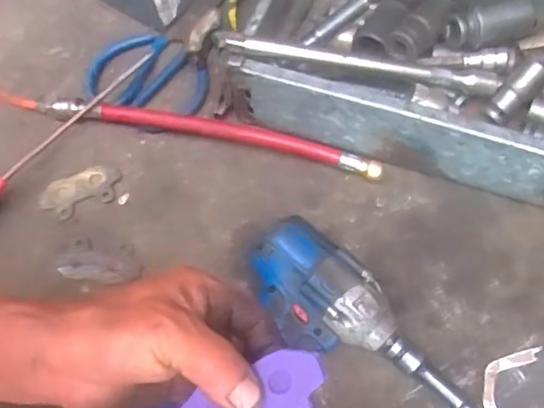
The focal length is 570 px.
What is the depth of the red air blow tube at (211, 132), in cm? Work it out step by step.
Endpoints: (40, 104), (381, 171)
Real size: about 32.2 cm
Size in pixels = sqrt((381 - 40)^2 + (171 - 104)^2) = 348 px
Depth = focal length * real size / size in pixels = 570 * 32.2 / 348 = 52.7 cm
